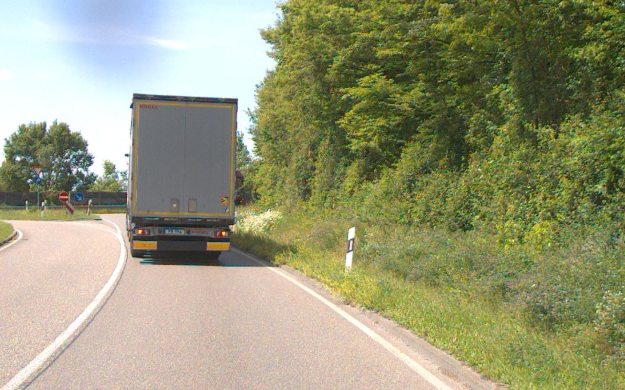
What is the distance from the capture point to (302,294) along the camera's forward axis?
17093mm

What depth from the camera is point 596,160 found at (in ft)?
49.1

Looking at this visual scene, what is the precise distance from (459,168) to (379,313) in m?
13.7

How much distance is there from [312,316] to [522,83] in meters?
8.16

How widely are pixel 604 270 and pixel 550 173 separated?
601 centimetres

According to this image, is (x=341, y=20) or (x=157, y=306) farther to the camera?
(x=341, y=20)

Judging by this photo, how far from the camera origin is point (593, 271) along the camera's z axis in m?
11.2

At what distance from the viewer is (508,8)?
19.0m

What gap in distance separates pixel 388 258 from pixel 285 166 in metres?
32.9

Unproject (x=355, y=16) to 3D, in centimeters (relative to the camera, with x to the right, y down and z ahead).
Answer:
(152, -605, 3434)

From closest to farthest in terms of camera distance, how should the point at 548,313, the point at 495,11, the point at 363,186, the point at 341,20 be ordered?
the point at 548,313 → the point at 495,11 → the point at 363,186 → the point at 341,20

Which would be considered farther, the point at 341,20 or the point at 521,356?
the point at 341,20

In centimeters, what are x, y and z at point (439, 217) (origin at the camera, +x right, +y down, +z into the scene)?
(314, 53, 2399)

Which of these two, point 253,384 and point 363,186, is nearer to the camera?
point 253,384

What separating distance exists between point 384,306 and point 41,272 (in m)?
9.87

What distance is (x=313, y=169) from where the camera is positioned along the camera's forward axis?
42.9 meters

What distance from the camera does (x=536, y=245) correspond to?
1656 cm

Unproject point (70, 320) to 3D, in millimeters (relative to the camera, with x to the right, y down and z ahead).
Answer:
(-3157, 1564, 12500)

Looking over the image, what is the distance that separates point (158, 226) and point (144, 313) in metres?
13.2

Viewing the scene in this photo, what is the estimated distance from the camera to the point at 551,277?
12.8 meters

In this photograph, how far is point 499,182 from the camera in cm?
1974

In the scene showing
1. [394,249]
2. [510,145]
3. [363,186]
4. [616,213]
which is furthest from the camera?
[363,186]

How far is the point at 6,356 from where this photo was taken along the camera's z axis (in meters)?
9.53
